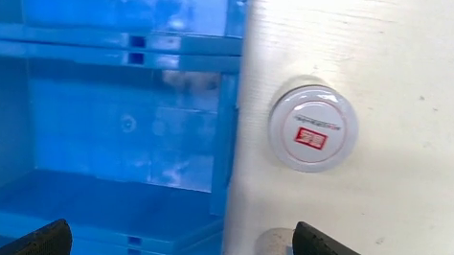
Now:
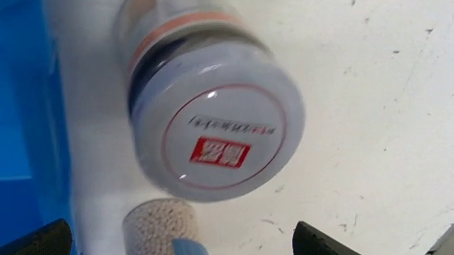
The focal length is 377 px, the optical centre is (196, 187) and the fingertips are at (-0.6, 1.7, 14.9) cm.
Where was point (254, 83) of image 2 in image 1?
[328, 101]
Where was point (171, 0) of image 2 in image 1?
[297, 81]
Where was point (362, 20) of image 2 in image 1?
[431, 110]
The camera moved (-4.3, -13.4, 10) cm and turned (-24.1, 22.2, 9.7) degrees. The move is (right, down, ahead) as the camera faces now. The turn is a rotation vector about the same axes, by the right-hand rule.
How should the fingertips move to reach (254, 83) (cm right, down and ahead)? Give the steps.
Same point in image 1: (328, 101)
Lens distortion: small
Without the rotation = (328, 101) rotated by (24.1, -22.2, -9.7) degrees = (153, -100)
Disparity in y = -100 - 83 = -183 px
Pixels from centre = -100 - 187 = -287 px
Depth = (focal length × move down - pixels from centre × move ahead) / disparity = (377 × (-13.4) - (-287) × 10) / (-183) = (-5051.8 - (-2870)) / (-183) = -2181.8 / (-183) = 11.9 cm
Right of the camera = (x - centre x) × depth / focal length = (254 - 196) × 11.9 / 377 = 1.8 cm
Down from the camera = (y - centre y) × depth / focal length = (83 - 187) × 11.9 / 377 = -3.3 cm
From the fingertips = (right, down, depth) - fingertips = (1.8, -3.3, 11.9) - (-0.6, 1.7, 14.9) = (2.4, -5.0, -3.0) cm
If I closed now, would that point be between the fingertips? no
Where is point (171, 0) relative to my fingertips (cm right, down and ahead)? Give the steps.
Same point in image 1: (297, 81)
Lens distortion: small
Without the rotation = (297, 81) rotated by (24.1, -22.2, -9.7) degrees = (113, -130)
Disparity in y = -130 - 0 = -130 px
Pixels from centre = -130 - 187 = -317 px
Depth = (focal length × move down - pixels from centre × move ahead) / disparity = (377 × (-13.4) - (-317) × 10) / (-130) = (-5051.8 - (-3170)) / (-130) = -1881.8 / (-130) = 14.5 cm
Right of the camera = (x - centre x) × depth / focal length = (171 - 196) × 14.5 / 377 = -1.0 cm
Down from the camera = (y - centre y) × depth / focal length = (0 - 187) × 14.5 / 377 = -7.2 cm
From the fingertips = (right, down, depth) - fingertips = (-1.0, -7.2, 14.5) - (-0.6, 1.7, 14.9) = (-0.4, -8.9, -0.4) cm
If I closed now, would that point be between the fingertips? no
